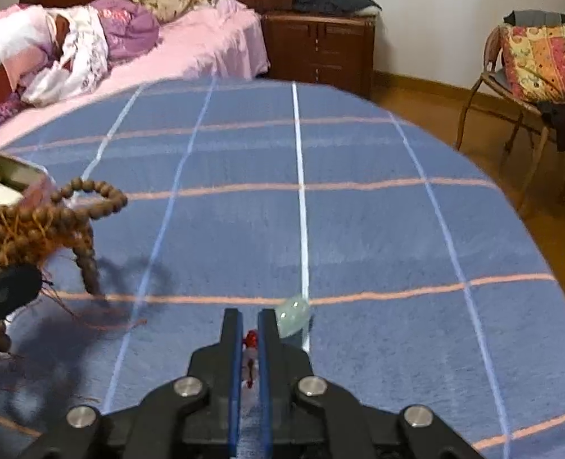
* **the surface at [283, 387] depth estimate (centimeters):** 7.7
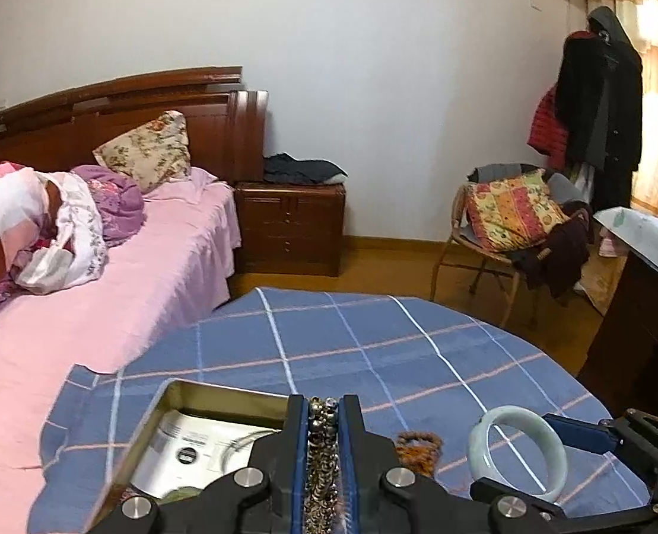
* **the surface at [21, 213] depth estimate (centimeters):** 68.6
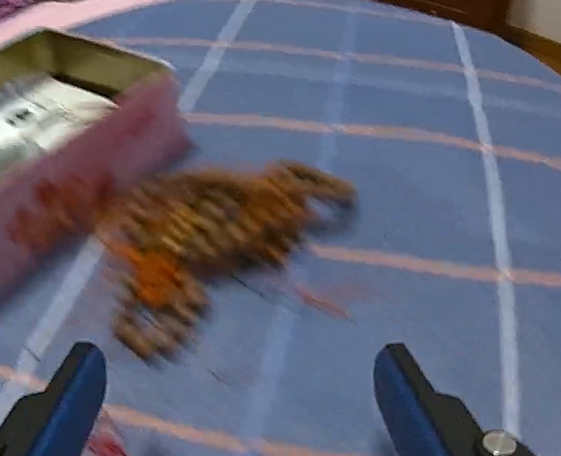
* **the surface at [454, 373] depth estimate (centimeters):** 15.9
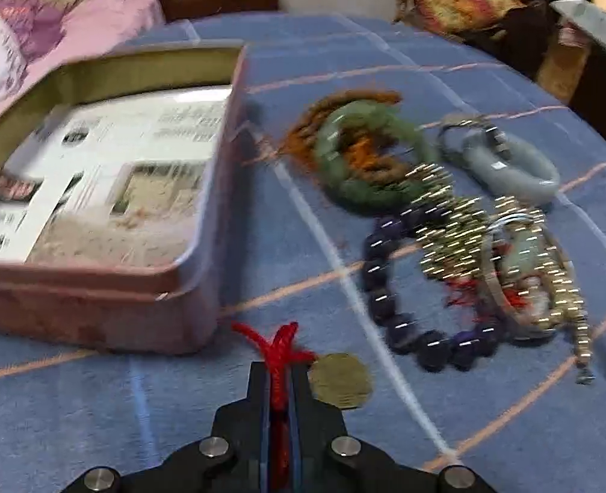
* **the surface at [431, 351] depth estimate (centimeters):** 13.0
